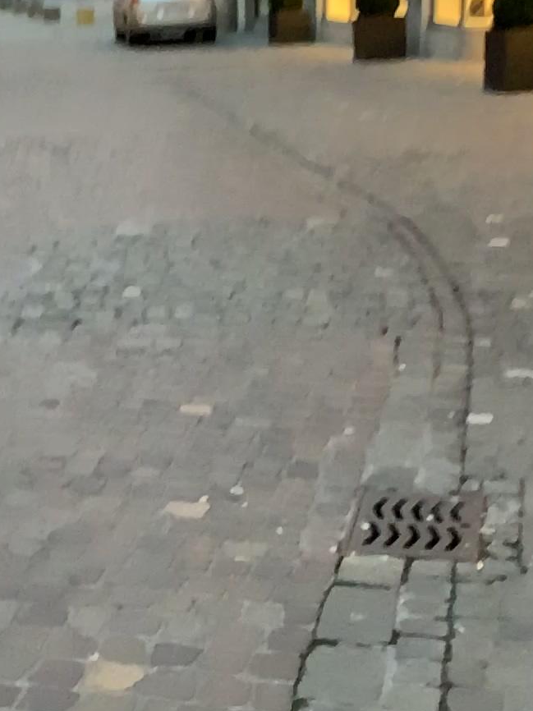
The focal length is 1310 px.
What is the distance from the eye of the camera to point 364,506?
3.37m

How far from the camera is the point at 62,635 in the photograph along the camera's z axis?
2662 millimetres

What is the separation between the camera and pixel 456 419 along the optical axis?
13.2 ft

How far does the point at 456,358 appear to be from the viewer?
14.8 feet

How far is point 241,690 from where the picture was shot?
2.46 metres

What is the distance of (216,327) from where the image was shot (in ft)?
15.7

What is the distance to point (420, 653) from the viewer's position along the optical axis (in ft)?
8.60

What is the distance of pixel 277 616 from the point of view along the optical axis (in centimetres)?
276

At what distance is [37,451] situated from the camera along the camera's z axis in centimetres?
374
